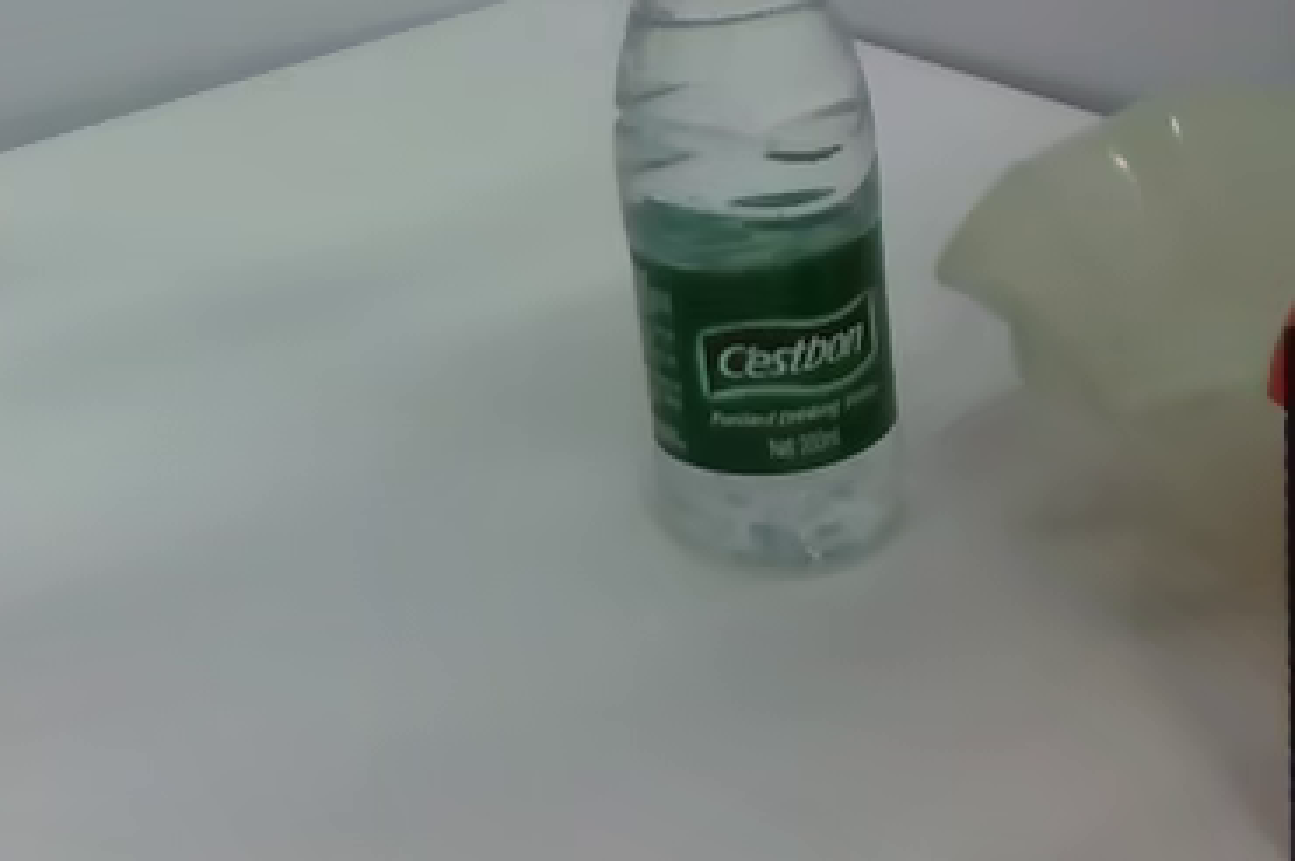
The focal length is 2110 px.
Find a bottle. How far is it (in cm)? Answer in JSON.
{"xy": [750, 250], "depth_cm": 47.6}
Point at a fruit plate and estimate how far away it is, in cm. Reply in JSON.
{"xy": [1167, 288], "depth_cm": 57.0}
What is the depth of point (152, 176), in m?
0.860
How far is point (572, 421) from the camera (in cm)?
60.5
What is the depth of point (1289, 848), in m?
0.401
